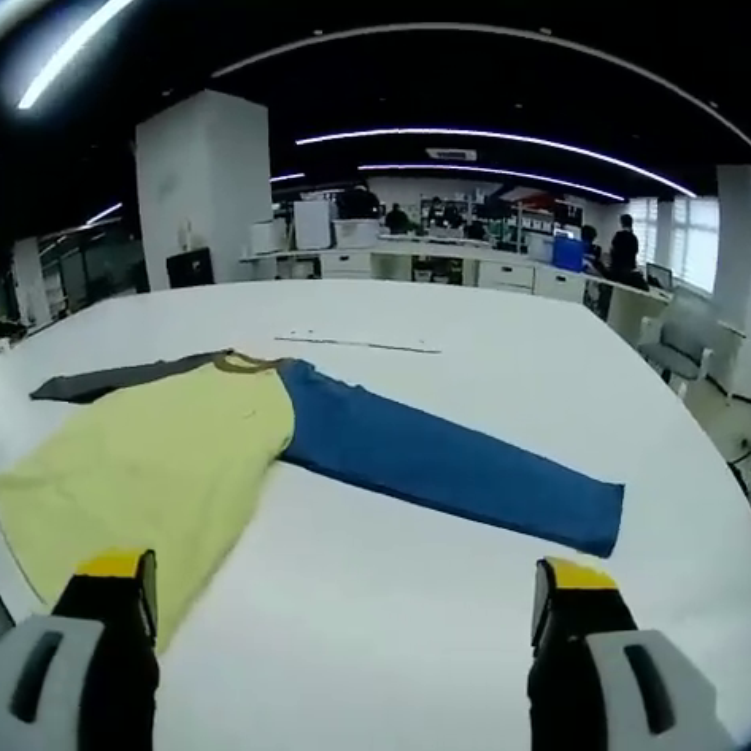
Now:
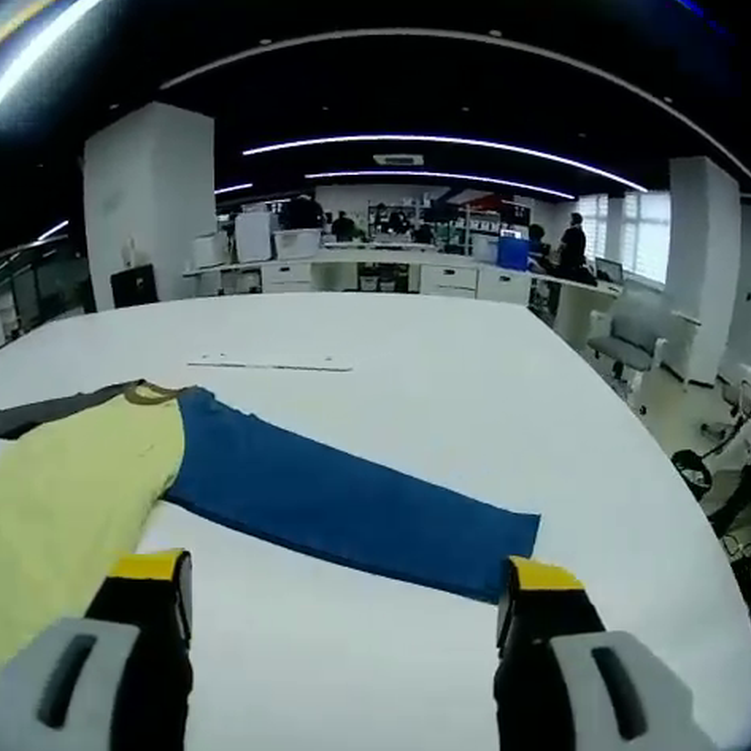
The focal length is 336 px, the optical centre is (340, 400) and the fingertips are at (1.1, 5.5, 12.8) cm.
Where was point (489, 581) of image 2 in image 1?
[591, 537]
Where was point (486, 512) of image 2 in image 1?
[580, 480]
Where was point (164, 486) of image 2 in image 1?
[280, 447]
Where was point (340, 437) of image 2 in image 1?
[447, 410]
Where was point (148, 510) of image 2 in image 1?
[264, 469]
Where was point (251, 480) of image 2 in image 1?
[371, 443]
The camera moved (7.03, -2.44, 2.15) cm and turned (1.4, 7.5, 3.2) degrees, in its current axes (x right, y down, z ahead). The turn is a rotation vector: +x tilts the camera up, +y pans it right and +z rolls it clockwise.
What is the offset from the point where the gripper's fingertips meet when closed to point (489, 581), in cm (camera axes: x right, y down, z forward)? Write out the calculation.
Match in image 1: (591, 537)
Lens distortion: significant, but it mostly cancels in the depth
Without the rotation = (591, 537) rotated by (-1.4, -7.5, -3.2) degrees = (537, 523)
Parallax in y = 523 − 581 = -58 px
Pixels from centre = 523 − 400 = 123 px
Depth = (focal length × move down − pixels from centre × move ahead) ÷ parallax = (336 × (-2.44) − 123 × 2.15) ÷ (-58) = (-819.84 − 264.45) ÷ (-58) = -1084.29 ÷ (-58) = 18.7 cm
Right of the camera ≈ 10.2 cm
Down from the camera ≈ 12.3 cm
From the fingertips = (right, down, depth) − fingertips = (10.2, 12.3, 18.7) − (1.1, 5.5, 12.8) = (9.1, 6.8, 5.9) cm
Is that point where the fingertips would close? no
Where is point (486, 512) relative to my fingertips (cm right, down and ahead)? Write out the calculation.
Match in image 1: (580, 480)
Lens distortion: significant, but it mostly cancels in the depth
Without the rotation = (580, 480) rotated by (-1.4, -7.5, -3.2) degrees = (524, 471)
Parallax in y = 471 − 512 = -41 px
Pixels from centre = 471 − 400 = 71 px
Depth = (focal length × move down − pixels from centre × move ahead) ÷ parallax = (336 × (-2.44) − 71 × 2.15) ÷ (-41) = (-819.84 − 152.65) ÷ (-41) = -972.49 ÷ (-41) = 23.7 cm
Right of the camera ≈ 11.6 cm
Down from the camera ≈ 8.8 cm
From the fingertips = (right, down, depth) − fingertips = (11.6, 8.8, 23.7) − (1.1, 5.5, 12.8) = (10.5, 3.3, 10.9) cm
Is that point where the fingertips would close? no
